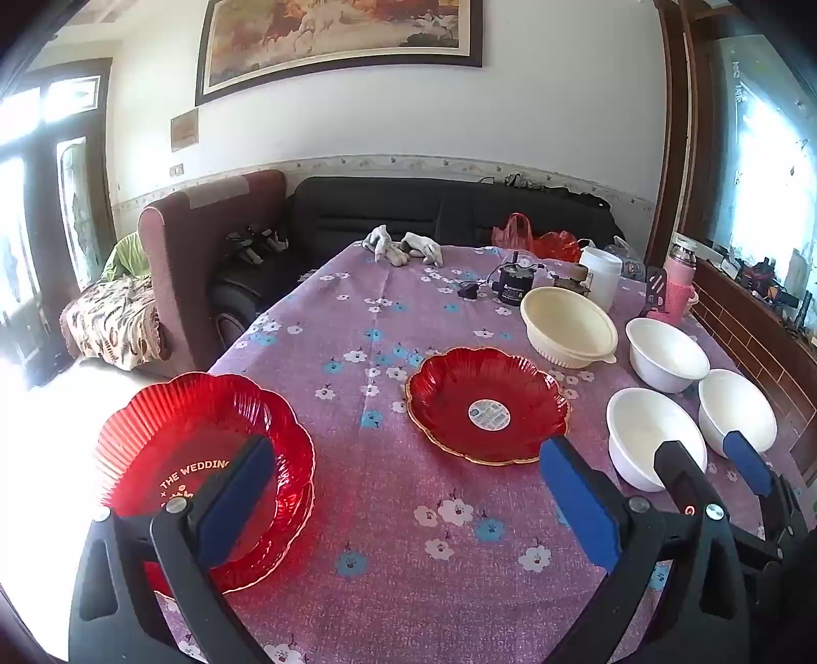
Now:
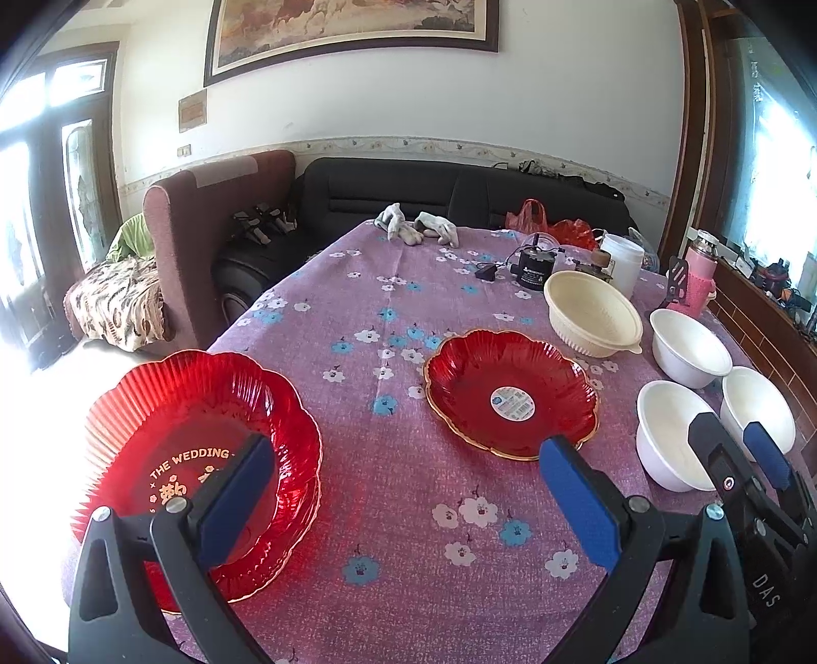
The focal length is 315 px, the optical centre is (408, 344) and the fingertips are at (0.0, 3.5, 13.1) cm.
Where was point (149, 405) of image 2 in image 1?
[157, 422]
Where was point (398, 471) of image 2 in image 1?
[383, 477]
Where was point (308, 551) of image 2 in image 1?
[304, 548]
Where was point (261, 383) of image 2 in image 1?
[259, 402]
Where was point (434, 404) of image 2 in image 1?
[414, 417]
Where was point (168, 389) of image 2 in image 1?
[174, 407]
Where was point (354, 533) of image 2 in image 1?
[345, 531]
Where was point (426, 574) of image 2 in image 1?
[409, 567]
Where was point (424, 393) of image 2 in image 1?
[406, 407]
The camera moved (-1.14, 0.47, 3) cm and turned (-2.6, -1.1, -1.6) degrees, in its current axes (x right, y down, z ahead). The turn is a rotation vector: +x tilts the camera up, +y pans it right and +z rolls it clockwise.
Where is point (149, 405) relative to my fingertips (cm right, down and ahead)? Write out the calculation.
Match in image 1: (157, 422)
Lens distortion: large, but it has little effect on this depth
Without the rotation = (157, 422) rotated by (2.6, 1.1, 1.6) degrees = (167, 399)
Shift in x = 167 - 149 = 18 px
Pixels from centre = 167 - 408 = -241 px
Depth = (focal length × move right - pixels from centre × move ahead) / shift = (315 × (-1.14) - (-241) × 3) / 18 = (-359.1 - (-723)) / 18 = 363.9 / 18 = 20.2 cm
Right of the camera ≈ -22.6 cm
Down from the camera ≈ 5.4 cm
Offset = (right, down, depth) - fingertips = (-22.6, 5.4, 20.2) - (0.0, 3.5, 13.1) = (-22.6, 1.9, 7.1) cm
Between the fingers? no
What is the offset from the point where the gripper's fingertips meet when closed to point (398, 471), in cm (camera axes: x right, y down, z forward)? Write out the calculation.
Match in image 1: (383, 477)
Lens distortion: too large to triangulate
Depth by eye ≈ 22.1 cm
Right of the camera ≈ -0.7 cm
Down from the camera ≈ 9.5 cm
Offset = (right, down, depth) - fingertips = (-0.7, 9.5, 22.1) - (0.0, 3.5, 13.1) = (-0.7, 6.0, 9.0) cm
Between the fingers? no
